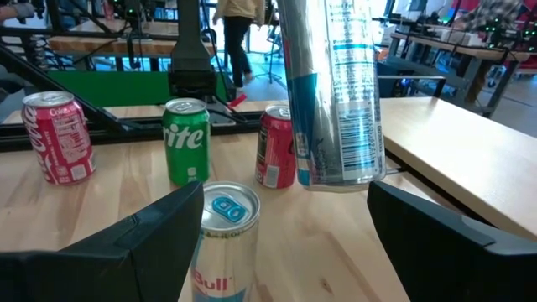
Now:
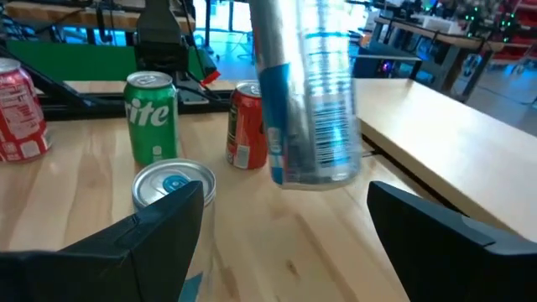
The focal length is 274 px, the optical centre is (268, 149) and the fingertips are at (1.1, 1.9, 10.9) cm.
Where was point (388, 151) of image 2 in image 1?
[415, 167]
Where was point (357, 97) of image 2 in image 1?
[381, 116]
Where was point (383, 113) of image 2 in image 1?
[407, 131]
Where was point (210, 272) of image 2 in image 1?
[250, 289]
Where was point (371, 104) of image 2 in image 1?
[395, 122]
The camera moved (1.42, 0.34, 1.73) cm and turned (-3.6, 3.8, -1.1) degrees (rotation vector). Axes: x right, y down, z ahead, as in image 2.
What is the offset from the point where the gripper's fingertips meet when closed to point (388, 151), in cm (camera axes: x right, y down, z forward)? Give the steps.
In image 1: (415, 167)
Lens distortion: small
Corrected for the turn = (415, 167) rotated by (3.6, -3.8, 1.1) degrees = (392, 152)
Parallax in x = 392 - 388 = 4 px, too small to triangulate
Estimated depth: about 24.8 cm
Right of the camera = (x - centre x) * depth / focal length = (388 - 268) * 24.8 / 274 = 10.9 cm
Down from the camera = (y - centre y) * depth / focal length = (151 - 149) * 24.8 / 274 = 0.2 cm
Offset = (right, down, depth) - fingertips = (10.9, 0.2, 24.8) - (1.1, 1.9, 10.9) = (9.8, -1.7, 13.9) cm
Would closing now pinch that exact spot? no
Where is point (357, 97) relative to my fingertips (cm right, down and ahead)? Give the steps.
In image 1: (381, 116)
Lens distortion: small
Corrected for the turn = (381, 116) rotated by (3.6, -3.8, 1.1) degrees = (362, 101)
Parallax in x = 362 - 357 = 5 px, too small to triangulate
Estimated depth: about 32.8 cm
Right of the camera = (x - centre x) * depth / focal length = (357 - 268) * 32.8 / 274 = 10.7 cm
Down from the camera = (y - centre y) * depth / focal length = (97 - 149) * 32.8 / 274 = -6.2 cm
Offset = (right, down, depth) - fingertips = (10.7, -6.2, 32.8) - (1.1, 1.9, 10.9) = (9.6, -8.1, 21.9) cm
Would closing now pinch that exact spot? no
